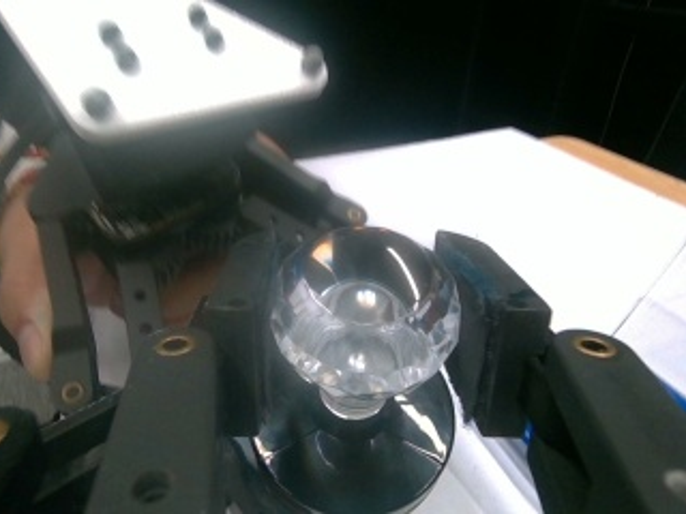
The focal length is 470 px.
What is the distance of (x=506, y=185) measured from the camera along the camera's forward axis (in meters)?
0.448

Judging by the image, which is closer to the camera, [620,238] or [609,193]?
[620,238]

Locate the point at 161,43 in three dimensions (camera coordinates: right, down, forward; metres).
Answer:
(-0.044, -0.052, 0.110)

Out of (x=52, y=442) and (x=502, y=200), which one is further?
(x=502, y=200)

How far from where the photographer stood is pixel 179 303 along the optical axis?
0.174 meters

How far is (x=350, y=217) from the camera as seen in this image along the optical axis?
0.174 metres

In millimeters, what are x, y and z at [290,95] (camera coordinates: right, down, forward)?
(-14, -43, 122)

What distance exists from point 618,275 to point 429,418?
0.293 metres

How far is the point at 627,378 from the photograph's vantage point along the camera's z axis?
64mm

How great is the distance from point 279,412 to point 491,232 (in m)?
0.314

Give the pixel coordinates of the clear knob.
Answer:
[363, 307]

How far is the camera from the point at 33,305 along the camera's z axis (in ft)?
0.494

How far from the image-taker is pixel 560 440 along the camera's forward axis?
69mm

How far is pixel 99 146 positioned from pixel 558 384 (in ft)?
0.334

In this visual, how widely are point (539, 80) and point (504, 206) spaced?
958mm

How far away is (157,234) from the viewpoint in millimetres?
152

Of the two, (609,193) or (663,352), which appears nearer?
(663,352)

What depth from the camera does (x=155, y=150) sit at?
0.379ft
